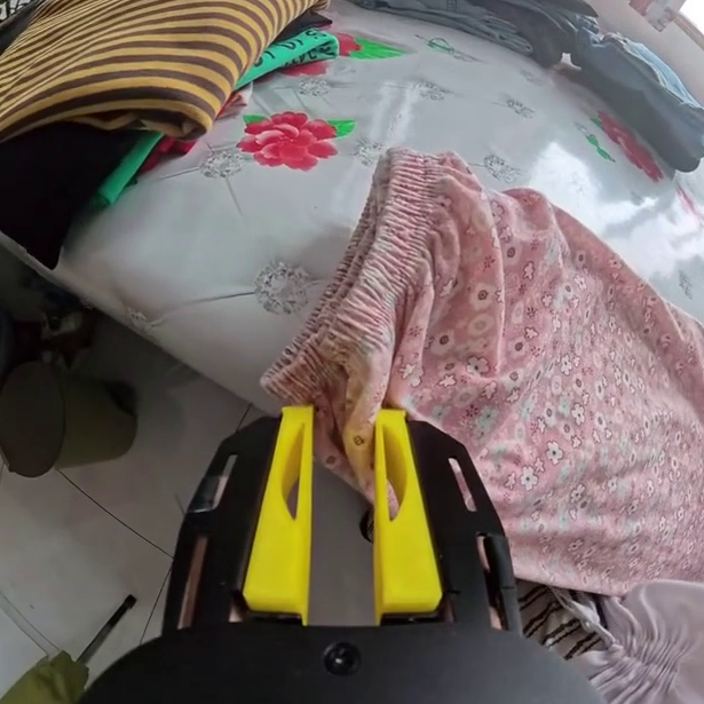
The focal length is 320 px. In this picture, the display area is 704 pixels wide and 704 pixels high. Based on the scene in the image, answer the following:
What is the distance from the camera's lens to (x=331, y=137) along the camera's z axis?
0.957 ft

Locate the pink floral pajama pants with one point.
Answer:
[542,366]

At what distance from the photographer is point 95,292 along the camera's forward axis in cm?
24.5

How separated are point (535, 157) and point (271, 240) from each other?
33.9 centimetres

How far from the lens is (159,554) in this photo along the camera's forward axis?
38.91 inches

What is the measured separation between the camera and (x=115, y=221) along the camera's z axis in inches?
9.51

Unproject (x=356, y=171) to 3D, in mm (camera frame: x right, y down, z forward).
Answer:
(4, -169, 280)

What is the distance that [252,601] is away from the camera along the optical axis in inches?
2.07

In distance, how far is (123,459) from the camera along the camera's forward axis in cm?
106.5

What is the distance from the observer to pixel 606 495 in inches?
8.53

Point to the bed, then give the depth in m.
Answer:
(197, 239), 0.242 m

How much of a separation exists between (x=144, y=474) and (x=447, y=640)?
139.5 cm

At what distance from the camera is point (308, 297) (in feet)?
0.773

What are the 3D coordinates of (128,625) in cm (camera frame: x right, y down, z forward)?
(-100.1, 113.7, 85.3)

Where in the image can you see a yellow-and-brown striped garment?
[128,45]

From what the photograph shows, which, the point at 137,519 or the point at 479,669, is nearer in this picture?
the point at 479,669

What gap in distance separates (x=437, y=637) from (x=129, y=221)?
1.118 ft

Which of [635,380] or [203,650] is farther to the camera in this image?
[635,380]

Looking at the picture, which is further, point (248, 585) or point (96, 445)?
point (96, 445)

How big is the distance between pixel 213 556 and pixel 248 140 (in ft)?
1.132
